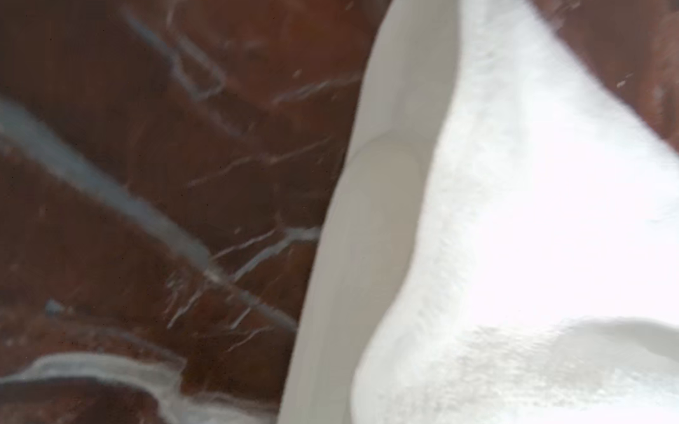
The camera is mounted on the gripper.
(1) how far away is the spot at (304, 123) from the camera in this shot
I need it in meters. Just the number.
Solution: 0.126
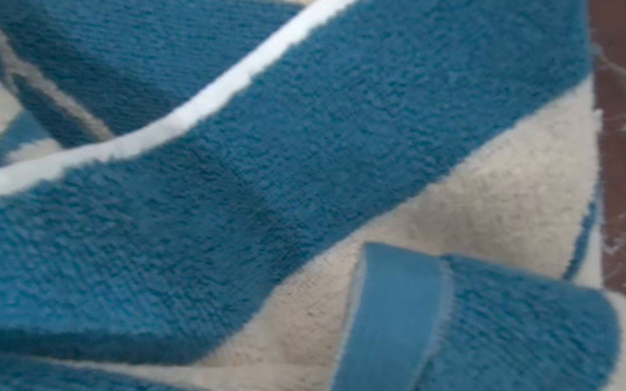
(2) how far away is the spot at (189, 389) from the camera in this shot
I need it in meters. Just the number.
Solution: 0.090
